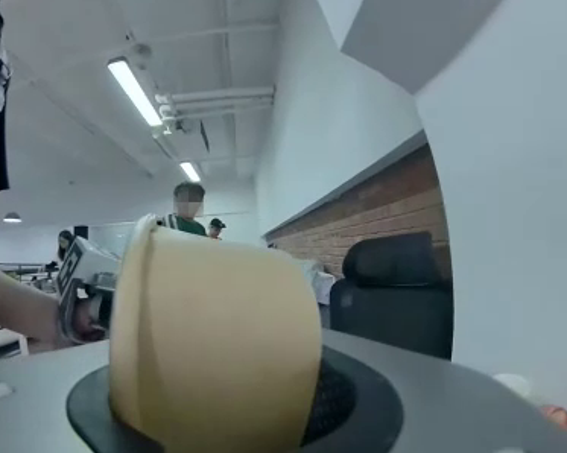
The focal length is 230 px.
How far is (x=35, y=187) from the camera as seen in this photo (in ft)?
10.69

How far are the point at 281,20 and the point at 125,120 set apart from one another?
280.8 centimetres

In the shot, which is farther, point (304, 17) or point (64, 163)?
point (64, 163)

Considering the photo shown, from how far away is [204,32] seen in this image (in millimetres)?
1565

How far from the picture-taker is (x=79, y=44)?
1.31 metres

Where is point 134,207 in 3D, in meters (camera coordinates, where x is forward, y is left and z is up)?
(4.420, 3.318, 0.400)

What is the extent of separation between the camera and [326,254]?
1788mm

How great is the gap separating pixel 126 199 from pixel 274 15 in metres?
4.67

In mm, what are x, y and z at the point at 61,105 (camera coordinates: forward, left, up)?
(1927, 2918, 1638)

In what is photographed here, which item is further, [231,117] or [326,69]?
[231,117]

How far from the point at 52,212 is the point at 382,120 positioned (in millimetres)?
6002

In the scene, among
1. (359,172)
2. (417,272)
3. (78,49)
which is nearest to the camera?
(417,272)

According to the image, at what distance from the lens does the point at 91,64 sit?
5.259 feet

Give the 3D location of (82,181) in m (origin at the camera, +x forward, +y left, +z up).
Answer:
(3.890, 4.509, 0.986)

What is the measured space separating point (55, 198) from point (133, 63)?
416.5 cm

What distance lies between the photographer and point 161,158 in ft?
14.38

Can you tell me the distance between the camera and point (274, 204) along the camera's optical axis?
10.011ft

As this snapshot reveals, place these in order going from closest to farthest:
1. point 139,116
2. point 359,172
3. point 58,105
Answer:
point 359,172 → point 58,105 → point 139,116

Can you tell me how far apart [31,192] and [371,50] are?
6457 millimetres

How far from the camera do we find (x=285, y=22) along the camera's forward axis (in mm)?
1434

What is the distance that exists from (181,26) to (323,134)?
5.851ft

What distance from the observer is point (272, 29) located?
1654mm

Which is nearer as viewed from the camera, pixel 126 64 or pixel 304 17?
pixel 304 17
